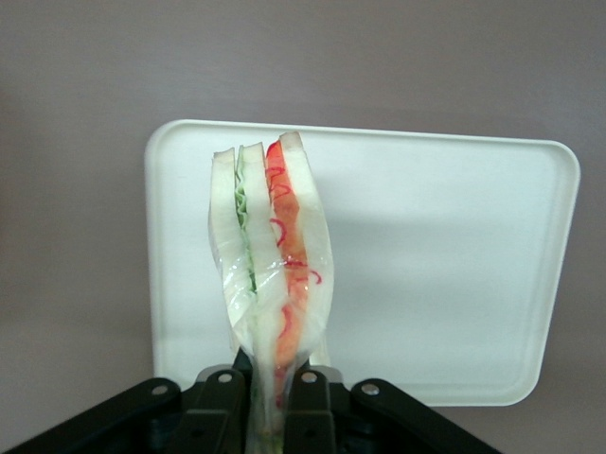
Find a sandwich and give the pixel. (270,256)
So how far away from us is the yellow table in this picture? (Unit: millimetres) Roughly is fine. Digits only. yellow table not visible
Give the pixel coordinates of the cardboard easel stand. not visible
Farther one, the point at (341,88) or the point at (399,370)? point at (399,370)
